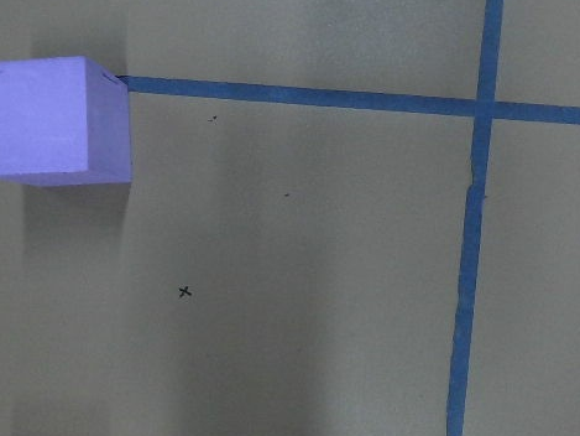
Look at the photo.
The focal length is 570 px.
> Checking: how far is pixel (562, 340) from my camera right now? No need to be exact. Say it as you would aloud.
three hundred twenty-six millimetres
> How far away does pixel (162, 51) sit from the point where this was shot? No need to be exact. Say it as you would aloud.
three hundred fifty-three millimetres
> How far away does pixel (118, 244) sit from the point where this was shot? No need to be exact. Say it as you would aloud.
three hundred fifty-two millimetres
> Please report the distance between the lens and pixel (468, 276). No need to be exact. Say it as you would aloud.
three hundred thirty-two millimetres
